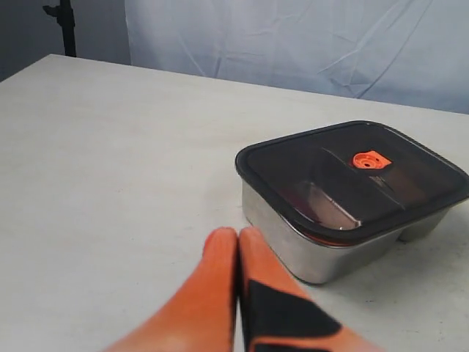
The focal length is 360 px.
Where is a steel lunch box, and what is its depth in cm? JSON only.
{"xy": [293, 235], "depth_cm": 28.9}
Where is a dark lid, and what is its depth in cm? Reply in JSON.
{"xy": [315, 165], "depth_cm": 34.9}
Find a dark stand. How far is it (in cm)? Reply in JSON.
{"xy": [68, 26], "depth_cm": 70.9}
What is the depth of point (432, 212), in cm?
30.8
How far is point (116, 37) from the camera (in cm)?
73.5
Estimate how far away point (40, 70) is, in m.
0.615
